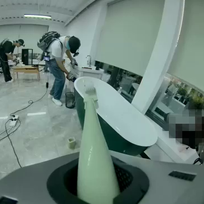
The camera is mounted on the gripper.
(1) Can you estimate how far the white bathtub at <113, 113> is from the spot at <90, 52>? Give it in cm.
Solution: approximately 167.5 cm
(2) Can you estimate how far the spot at <142, 63> is from the spot at <77, 48>? Give it in cm.
Solution: approximately 100.4 cm
(3) Can you estimate how far the spot at <71, 143> is from the spot at <132, 131>? Give it in cm.
Solution: approximately 81.2 cm
